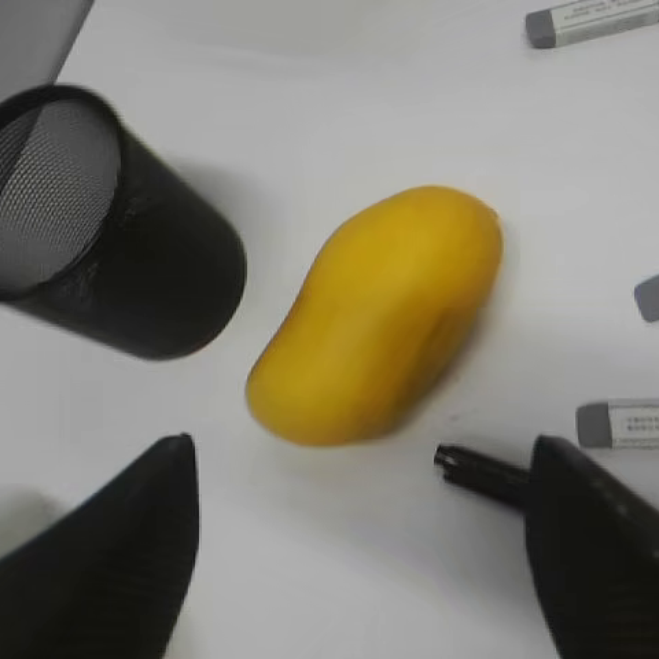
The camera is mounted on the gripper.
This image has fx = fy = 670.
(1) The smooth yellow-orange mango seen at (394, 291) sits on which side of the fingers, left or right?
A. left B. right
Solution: B. right
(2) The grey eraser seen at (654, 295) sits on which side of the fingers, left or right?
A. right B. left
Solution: A. right
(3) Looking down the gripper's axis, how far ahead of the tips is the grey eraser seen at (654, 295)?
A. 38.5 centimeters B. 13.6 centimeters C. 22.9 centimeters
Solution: B. 13.6 centimeters
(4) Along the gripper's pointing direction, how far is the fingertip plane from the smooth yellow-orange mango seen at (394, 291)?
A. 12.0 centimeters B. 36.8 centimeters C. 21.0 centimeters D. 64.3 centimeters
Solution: A. 12.0 centimeters
